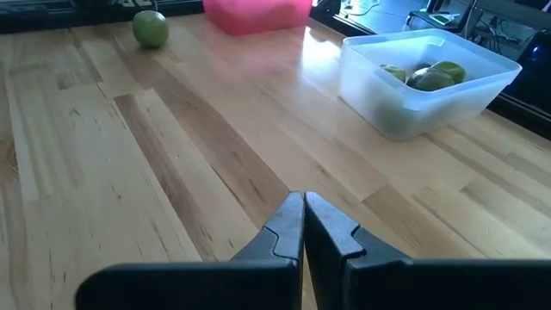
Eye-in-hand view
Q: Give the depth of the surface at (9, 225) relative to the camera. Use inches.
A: 7.5 inches.
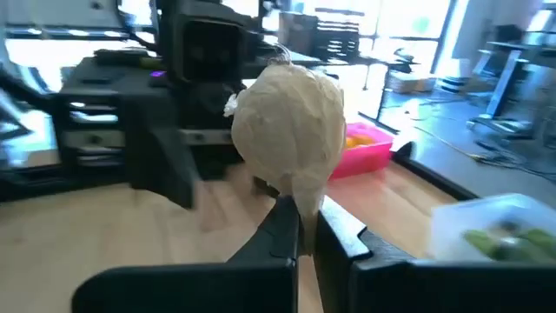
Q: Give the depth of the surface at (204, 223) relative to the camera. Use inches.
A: 16.7 inches.
